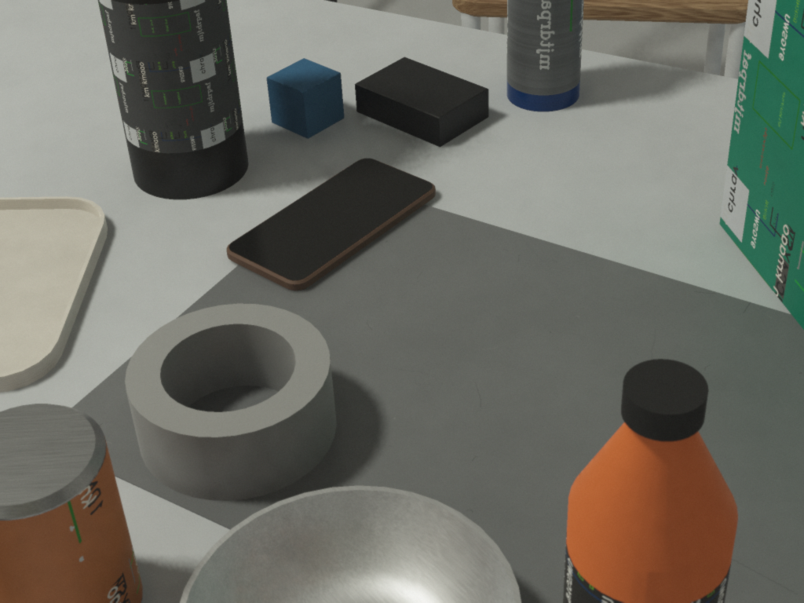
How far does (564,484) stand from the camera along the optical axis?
2.313 feet

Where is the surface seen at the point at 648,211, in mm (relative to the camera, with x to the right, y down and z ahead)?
(175, -64, 913)

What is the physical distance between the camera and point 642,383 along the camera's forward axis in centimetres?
46.1

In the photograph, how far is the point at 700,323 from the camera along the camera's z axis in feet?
2.657

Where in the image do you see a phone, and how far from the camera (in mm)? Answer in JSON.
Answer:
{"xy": [330, 224], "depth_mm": 901}

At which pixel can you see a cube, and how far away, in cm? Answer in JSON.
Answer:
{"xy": [305, 97], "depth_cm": 99.2}

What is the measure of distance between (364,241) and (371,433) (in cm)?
18.6

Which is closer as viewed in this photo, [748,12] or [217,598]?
[217,598]

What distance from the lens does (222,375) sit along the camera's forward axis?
774 millimetres

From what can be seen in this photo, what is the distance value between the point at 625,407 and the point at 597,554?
0.061 meters

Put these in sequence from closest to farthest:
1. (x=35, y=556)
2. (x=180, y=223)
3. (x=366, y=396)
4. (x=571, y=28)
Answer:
(x=35, y=556)
(x=366, y=396)
(x=180, y=223)
(x=571, y=28)

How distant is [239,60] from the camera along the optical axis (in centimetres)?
112.5

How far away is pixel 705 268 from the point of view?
0.857 m

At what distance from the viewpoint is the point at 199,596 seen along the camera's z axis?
2.002 feet

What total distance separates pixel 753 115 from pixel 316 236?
0.300 m

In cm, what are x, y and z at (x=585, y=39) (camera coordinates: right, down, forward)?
(38.7, -55.3, 271.6)

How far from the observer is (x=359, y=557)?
2.140 feet

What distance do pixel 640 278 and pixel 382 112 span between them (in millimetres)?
278
